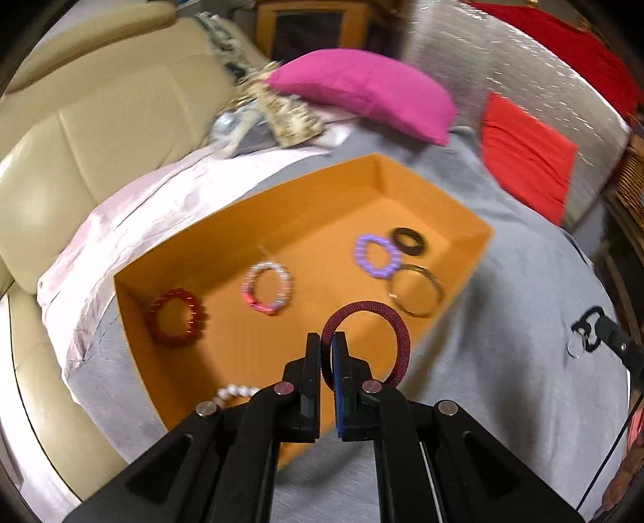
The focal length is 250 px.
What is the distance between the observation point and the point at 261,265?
0.248 m

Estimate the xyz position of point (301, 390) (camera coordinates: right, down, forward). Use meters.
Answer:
(-0.006, 0.038, 0.075)

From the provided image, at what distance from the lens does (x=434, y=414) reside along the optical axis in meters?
0.060

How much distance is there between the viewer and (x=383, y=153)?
0.448 meters

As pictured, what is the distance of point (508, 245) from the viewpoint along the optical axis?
0.349m

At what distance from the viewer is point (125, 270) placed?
0.171 m

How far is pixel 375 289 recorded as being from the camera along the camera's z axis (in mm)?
250

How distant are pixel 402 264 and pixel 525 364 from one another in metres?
0.210

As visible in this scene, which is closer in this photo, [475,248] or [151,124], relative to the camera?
[475,248]

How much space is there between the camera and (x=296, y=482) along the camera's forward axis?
139mm

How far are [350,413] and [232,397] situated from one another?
145 mm

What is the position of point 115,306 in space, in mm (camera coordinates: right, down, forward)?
(-236, 35, 209)

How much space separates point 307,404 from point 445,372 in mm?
186

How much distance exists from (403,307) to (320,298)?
0.279 ft

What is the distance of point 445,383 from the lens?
19.6 centimetres

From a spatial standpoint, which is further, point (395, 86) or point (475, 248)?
point (395, 86)

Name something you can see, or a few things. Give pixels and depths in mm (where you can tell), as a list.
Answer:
- gold bangle (417,290)
- black ring (409,240)
- red bead bracelet (177,318)
- dark red bangle (397,328)
- orange box (435,209): 306 mm

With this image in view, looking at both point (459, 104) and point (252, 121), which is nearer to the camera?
point (252, 121)
